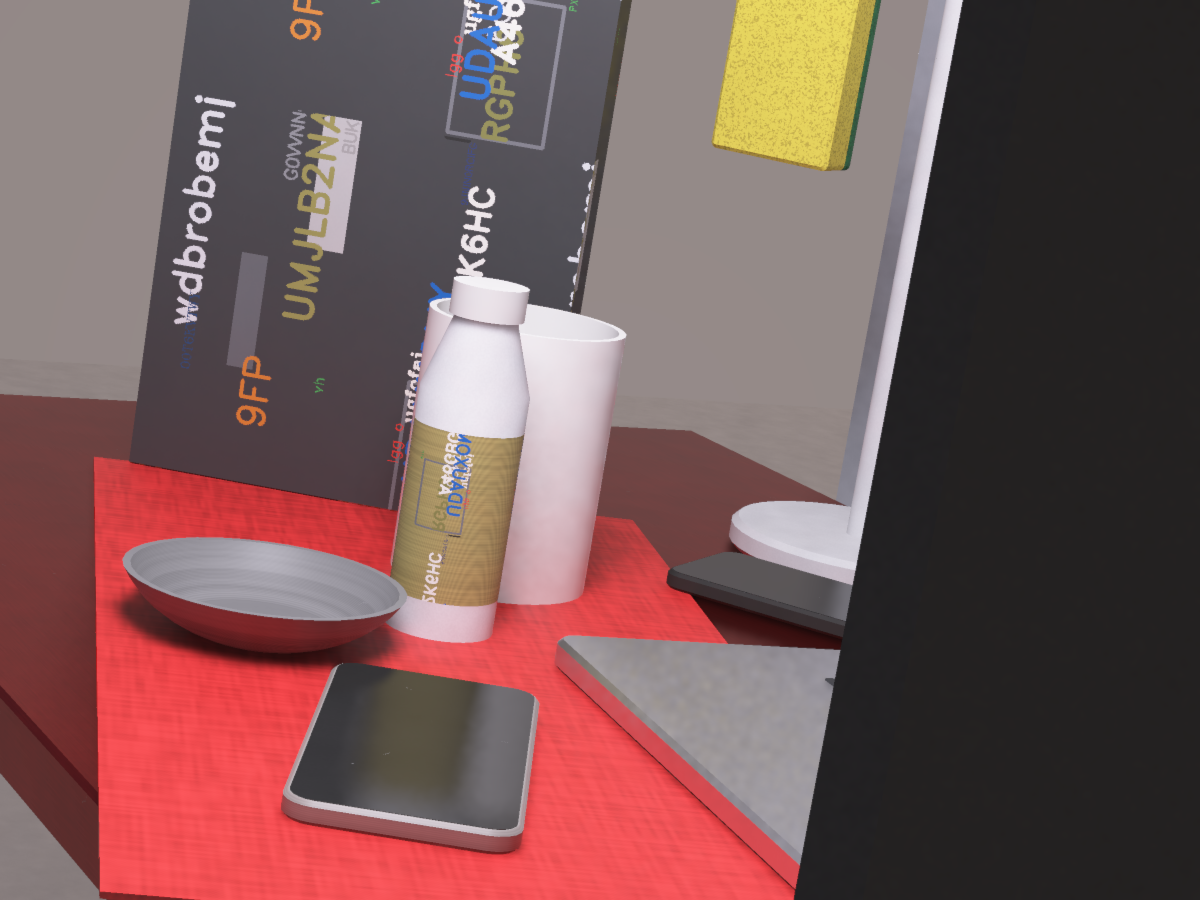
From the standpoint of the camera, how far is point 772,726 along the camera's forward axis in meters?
0.991

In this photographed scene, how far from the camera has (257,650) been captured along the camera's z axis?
1014 mm

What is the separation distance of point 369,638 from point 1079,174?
631 millimetres

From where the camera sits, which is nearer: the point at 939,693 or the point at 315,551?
the point at 939,693

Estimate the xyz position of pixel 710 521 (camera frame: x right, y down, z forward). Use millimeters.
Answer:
(56, 36, 1373)

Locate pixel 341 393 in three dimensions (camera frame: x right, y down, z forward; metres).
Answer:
(-0.120, -0.026, 1.265)

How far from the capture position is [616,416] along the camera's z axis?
6.244m

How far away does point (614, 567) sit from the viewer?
4.059ft

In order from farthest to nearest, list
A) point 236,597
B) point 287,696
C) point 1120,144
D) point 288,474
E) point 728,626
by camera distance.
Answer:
1. point 288,474
2. point 728,626
3. point 236,597
4. point 287,696
5. point 1120,144

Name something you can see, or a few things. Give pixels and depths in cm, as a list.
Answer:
- bowl (263,591): 107.7 cm

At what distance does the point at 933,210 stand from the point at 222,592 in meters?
0.638

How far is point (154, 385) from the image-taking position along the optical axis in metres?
1.273

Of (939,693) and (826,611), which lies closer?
(939,693)

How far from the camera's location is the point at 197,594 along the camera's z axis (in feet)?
3.481

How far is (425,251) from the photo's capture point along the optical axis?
4.096 ft

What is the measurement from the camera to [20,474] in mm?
1235

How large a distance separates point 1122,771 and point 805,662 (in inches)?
22.83

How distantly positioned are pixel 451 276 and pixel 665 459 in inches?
11.50
